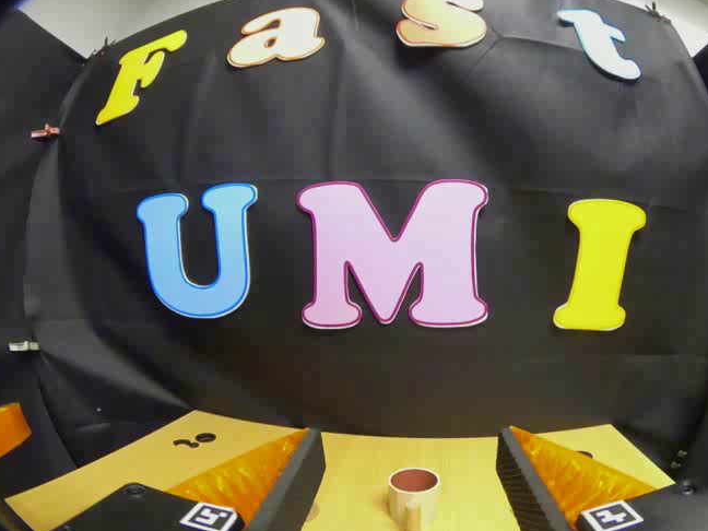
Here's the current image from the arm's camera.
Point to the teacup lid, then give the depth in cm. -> No teacup lid in this image
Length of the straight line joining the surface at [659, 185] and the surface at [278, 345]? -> Around 92.4 cm
